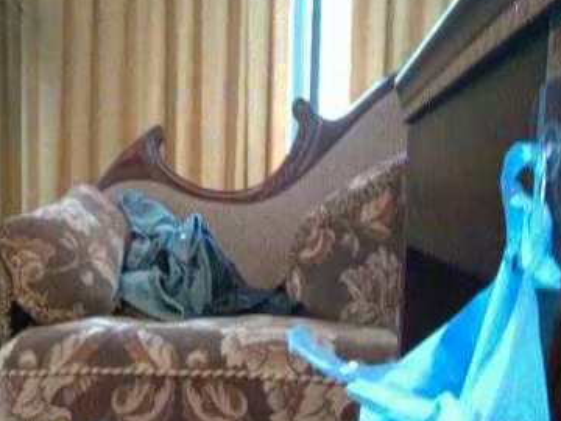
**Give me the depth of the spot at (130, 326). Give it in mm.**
About 1113 millimeters.

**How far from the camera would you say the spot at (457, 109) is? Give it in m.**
I'd say 0.501 meters.

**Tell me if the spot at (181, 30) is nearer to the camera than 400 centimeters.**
Yes.

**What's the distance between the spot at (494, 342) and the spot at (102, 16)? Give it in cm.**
They're about 269.0 centimeters apart.

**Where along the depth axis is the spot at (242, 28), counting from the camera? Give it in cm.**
I'd estimate 256.9 centimeters.

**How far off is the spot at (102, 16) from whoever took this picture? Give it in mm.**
Roughly 2633 millimeters.

